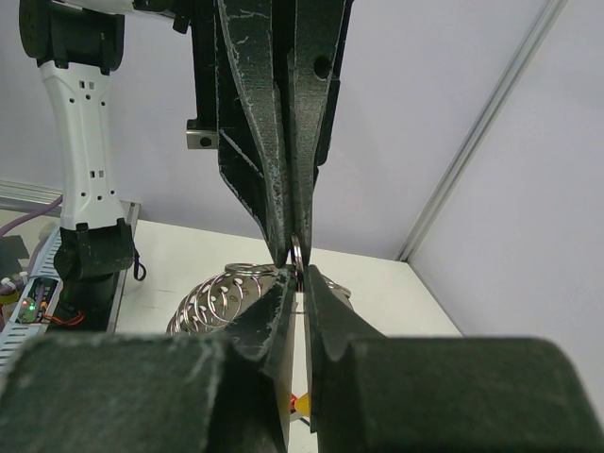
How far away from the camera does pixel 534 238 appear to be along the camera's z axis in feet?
2.417

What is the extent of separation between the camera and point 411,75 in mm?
789

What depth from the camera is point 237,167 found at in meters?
0.184

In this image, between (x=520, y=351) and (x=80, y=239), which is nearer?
(x=520, y=351)

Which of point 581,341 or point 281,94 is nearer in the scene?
point 281,94

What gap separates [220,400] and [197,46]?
167mm

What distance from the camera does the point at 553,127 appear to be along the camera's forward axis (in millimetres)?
735

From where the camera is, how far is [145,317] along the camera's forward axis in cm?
55.4

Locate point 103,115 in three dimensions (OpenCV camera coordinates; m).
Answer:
(-0.246, -0.140, 0.448)

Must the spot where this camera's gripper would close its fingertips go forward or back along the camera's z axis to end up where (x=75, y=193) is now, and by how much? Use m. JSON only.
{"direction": "forward", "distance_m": 0.287}

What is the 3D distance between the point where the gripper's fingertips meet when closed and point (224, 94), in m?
0.089

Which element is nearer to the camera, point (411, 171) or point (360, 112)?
point (360, 112)

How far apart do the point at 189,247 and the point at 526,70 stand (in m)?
0.830

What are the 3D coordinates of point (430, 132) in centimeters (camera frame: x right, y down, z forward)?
(30.6, -23.2, 87.9)

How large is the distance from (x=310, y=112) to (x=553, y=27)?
35.35 inches

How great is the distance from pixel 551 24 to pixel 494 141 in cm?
25.5

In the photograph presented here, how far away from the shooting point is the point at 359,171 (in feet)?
2.927

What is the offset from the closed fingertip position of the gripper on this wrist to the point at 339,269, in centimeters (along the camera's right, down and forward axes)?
(8.7, 7.8, 72.6)

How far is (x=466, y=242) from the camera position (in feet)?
2.926

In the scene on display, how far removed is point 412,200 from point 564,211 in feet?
1.178

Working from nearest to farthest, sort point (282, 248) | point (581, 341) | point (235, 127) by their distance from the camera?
point (282, 248) → point (235, 127) → point (581, 341)

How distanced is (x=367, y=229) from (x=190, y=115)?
0.536m

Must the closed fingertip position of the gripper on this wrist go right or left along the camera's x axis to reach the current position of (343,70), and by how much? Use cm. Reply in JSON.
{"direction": "right", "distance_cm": 8.2}

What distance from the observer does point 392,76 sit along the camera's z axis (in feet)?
2.559

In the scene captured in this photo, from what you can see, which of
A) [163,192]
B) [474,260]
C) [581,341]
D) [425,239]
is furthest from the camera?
[425,239]

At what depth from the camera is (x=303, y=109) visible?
0.147 metres

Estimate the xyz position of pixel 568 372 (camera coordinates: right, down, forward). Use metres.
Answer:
(0.024, 0.013, 0.032)
